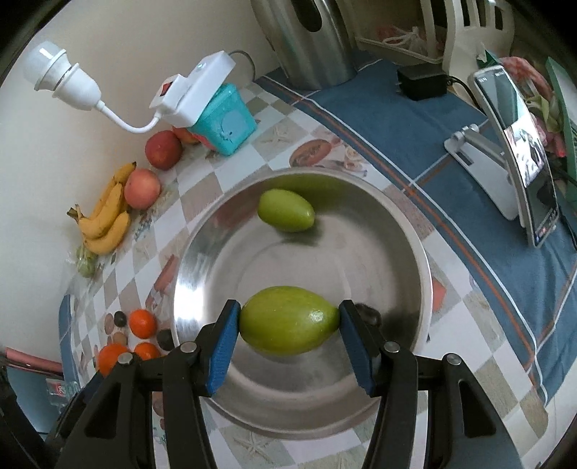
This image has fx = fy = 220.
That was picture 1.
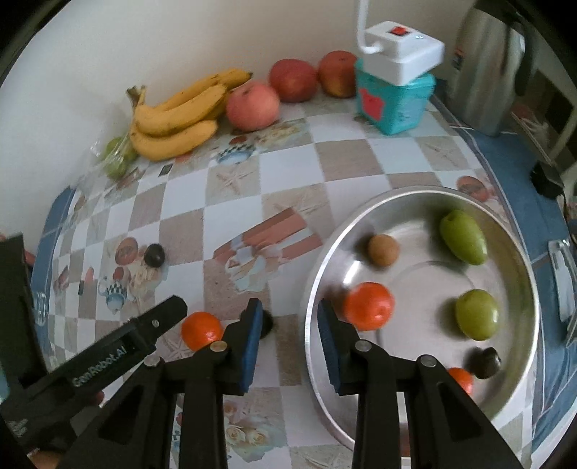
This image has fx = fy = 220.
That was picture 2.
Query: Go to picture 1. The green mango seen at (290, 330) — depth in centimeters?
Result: about 10.0 centimetres
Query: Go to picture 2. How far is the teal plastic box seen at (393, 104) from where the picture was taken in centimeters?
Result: about 18.6 centimetres
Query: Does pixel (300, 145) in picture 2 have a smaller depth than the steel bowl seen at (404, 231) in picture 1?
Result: no
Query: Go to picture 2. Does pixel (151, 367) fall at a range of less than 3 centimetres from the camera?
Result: no
